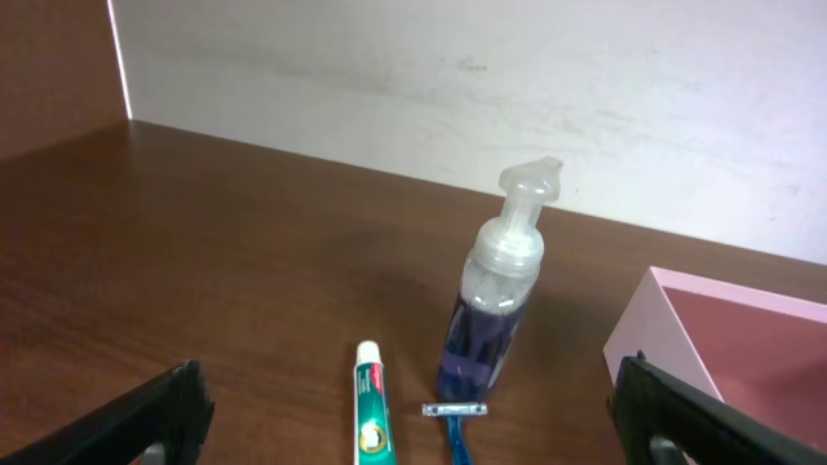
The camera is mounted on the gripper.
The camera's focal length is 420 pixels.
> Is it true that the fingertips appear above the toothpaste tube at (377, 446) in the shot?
yes
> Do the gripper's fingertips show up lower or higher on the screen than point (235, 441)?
higher
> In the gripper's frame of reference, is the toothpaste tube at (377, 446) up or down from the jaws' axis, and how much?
down by 0.148 meters
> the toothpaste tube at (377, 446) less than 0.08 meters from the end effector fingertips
no
